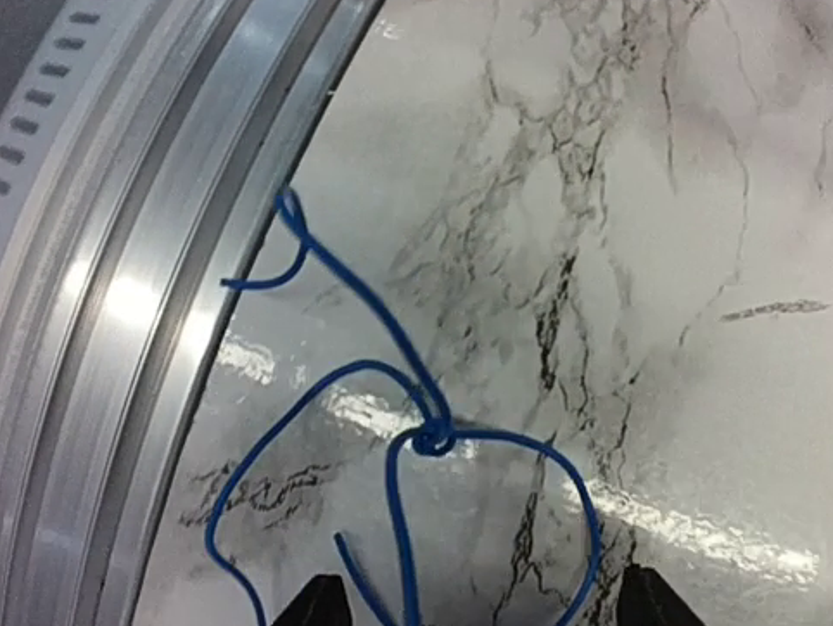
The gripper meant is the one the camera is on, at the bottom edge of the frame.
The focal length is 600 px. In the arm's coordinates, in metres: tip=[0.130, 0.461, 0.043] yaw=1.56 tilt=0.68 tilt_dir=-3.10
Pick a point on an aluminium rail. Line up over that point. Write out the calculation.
Aluminium rail: at (114, 236)
Where the gripper would land: (491, 568)
Offset right in the picture ~ -0.103 m
Offset up in the picture ~ 0.081 m
Picture right, in the arm's axes = (cos(yaw), sin(yaw)) = (cos(1.56), sin(1.56)) = (0.011, 1.000)
Picture up, in the arm's axes = (-sin(yaw), cos(yaw)) = (-1.000, 0.011)
Move = offset right * picture right + offset up * picture up = -0.103 * (0.011, 1.000) + 0.081 * (-1.000, 0.011) = (-0.082, -0.102) m
Goal = tip + move = (0.130, 0.461) + (-0.082, -0.102) = (0.048, 0.359) m
Length of the move = sqrt((-0.082)**2 + (-0.102)**2) = 0.131 m
Lined up to begin with (within 0.02 m)? 0.131 >= 0.02, so no
